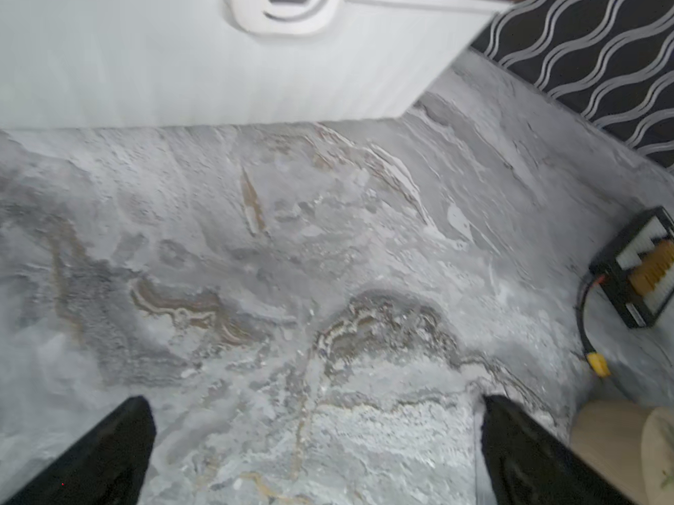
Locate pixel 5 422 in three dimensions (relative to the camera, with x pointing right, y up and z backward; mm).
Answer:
(-165, -79, -168)

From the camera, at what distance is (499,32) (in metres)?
0.418

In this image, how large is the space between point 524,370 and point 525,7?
0.372 m

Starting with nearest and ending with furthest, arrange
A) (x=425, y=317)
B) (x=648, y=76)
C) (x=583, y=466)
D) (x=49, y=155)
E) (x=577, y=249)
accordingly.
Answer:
(x=583, y=466), (x=49, y=155), (x=425, y=317), (x=577, y=249), (x=648, y=76)

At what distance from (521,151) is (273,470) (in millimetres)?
372

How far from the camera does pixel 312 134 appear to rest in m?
0.286

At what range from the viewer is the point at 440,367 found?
27.0cm

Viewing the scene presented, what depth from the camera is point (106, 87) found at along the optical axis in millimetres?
179

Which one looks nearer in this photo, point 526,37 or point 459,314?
point 459,314

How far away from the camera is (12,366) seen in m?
0.174

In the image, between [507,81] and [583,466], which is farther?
[507,81]

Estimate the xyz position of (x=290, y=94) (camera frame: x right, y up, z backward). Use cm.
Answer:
(-3.3, 10.3, -22.9)

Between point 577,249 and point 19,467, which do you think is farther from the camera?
point 577,249

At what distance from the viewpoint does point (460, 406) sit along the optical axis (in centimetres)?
26.7

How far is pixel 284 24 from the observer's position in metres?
0.153

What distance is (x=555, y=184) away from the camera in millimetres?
388

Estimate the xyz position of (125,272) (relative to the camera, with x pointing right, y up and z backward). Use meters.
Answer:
(-0.130, -0.011, -0.205)

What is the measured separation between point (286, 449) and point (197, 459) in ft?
0.166

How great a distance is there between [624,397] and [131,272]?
416 millimetres

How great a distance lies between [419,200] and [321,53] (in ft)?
0.508

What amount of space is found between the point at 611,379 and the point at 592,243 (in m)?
0.128

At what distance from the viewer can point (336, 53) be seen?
7.89 inches

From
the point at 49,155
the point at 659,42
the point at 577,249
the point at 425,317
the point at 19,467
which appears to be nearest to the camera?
the point at 19,467
